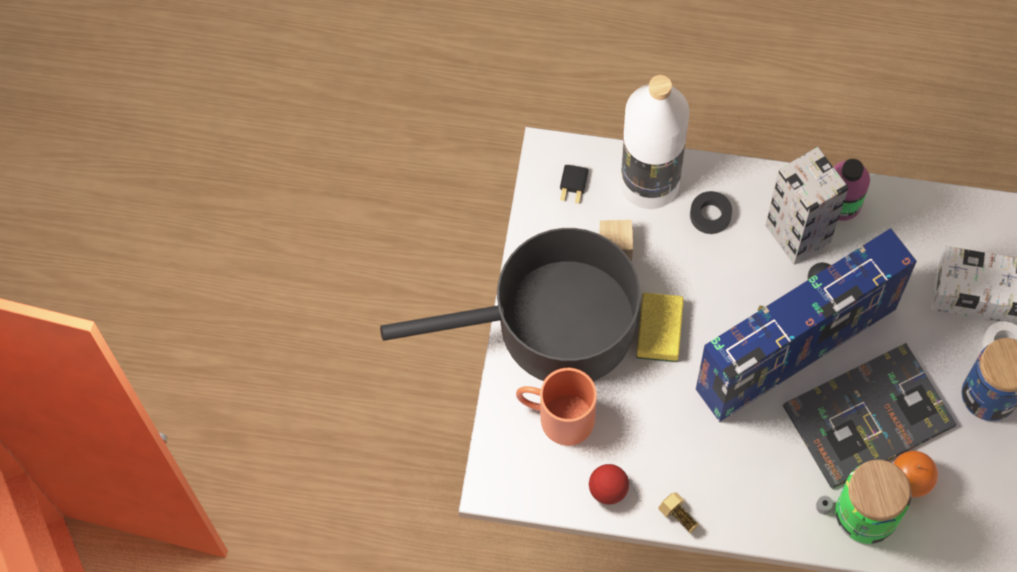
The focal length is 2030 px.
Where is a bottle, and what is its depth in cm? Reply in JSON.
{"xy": [654, 144], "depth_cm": 279.3}
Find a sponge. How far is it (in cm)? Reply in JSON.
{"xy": [659, 327], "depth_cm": 289.4}
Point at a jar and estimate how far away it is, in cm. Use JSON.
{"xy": [873, 501], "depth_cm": 269.5}
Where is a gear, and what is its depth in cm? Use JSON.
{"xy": [825, 501], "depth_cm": 281.4}
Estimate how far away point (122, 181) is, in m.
3.97
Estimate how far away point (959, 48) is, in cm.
403.9
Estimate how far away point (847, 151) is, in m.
3.96
